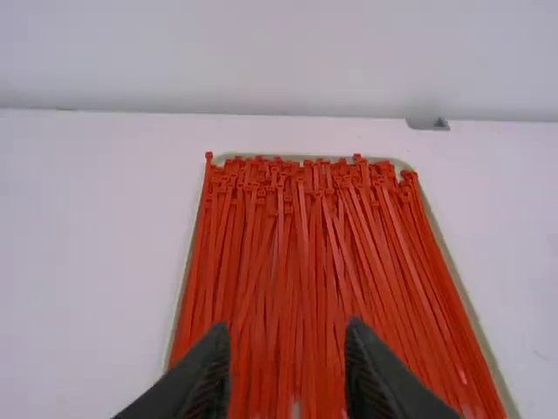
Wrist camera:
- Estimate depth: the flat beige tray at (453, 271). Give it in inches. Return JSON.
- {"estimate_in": 13.1}
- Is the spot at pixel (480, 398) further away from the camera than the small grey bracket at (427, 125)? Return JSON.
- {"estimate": false}
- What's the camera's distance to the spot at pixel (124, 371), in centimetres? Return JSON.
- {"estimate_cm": 25.8}
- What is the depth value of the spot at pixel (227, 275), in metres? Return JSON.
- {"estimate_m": 0.312}
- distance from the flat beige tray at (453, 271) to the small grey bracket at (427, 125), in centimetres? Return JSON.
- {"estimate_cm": 30.4}
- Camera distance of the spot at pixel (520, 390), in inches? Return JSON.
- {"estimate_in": 10.5}
